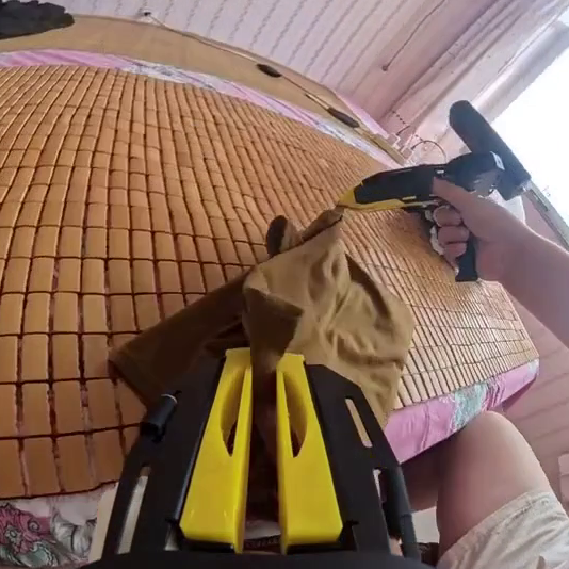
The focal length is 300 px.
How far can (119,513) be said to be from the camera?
0.049 metres

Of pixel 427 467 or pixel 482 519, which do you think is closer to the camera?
pixel 482 519

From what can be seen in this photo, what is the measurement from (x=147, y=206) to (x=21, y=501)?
0.977ft

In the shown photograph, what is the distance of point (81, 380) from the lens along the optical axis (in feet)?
0.566

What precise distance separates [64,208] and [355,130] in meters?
1.198

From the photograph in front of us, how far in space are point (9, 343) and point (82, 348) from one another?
5.8 centimetres

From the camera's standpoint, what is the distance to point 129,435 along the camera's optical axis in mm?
166

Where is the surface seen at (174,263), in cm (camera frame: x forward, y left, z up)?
(28.0, 10.6, 2.3)

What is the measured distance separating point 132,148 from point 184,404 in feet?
1.346

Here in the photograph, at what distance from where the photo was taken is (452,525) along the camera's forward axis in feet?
0.896

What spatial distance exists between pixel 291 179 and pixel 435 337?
37.2 centimetres

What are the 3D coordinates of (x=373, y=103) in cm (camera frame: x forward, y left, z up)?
(190.9, -61.8, 129.4)

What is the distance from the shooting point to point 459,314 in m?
0.587

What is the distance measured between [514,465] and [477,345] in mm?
312

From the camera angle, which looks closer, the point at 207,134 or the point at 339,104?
the point at 207,134

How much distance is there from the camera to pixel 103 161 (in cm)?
32.7

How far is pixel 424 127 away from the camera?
1778mm

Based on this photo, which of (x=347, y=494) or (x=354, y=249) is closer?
(x=347, y=494)

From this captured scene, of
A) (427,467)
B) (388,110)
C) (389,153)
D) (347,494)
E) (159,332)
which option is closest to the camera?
(347,494)

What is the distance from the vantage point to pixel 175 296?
0.258 meters

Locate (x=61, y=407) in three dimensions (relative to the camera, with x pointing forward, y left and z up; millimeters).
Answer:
(154, 150, -75)

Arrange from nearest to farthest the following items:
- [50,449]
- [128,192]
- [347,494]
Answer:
[347,494]
[50,449]
[128,192]

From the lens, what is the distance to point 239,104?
27.28 inches
